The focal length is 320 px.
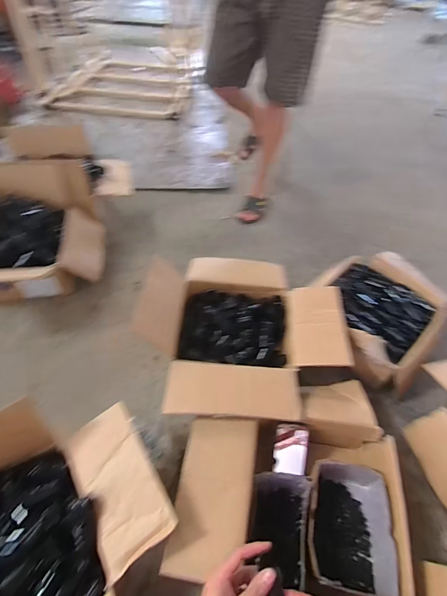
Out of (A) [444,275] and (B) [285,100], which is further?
(A) [444,275]

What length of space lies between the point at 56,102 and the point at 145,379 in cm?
196.6

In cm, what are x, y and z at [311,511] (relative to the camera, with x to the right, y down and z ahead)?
(17.4, 42.2, 63.2)

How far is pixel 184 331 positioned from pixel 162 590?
1.834ft

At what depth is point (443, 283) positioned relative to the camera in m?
1.405

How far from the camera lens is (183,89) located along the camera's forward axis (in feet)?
7.603

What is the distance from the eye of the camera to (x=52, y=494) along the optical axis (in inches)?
23.17

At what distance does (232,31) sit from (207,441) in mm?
1277

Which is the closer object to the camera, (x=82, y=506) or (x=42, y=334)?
(x=82, y=506)

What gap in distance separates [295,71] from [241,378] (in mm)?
1016

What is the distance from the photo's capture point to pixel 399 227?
1.642 metres

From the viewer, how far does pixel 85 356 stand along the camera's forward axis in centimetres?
96.4

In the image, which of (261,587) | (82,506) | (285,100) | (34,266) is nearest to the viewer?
(261,587)

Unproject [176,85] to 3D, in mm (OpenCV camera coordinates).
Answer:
(-333, -1510, 2299)

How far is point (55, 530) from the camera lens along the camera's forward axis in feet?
1.823

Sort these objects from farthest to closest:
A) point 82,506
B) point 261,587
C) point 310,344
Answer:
point 310,344
point 82,506
point 261,587

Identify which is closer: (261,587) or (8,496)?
(261,587)

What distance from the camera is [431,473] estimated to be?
30.39 inches

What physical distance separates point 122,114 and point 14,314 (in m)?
1.645

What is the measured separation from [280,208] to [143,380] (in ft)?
2.972

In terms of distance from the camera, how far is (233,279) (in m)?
0.961

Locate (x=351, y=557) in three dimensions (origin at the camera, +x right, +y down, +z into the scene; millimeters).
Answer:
(265, 535, 658)

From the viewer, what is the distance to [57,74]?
2.231 metres
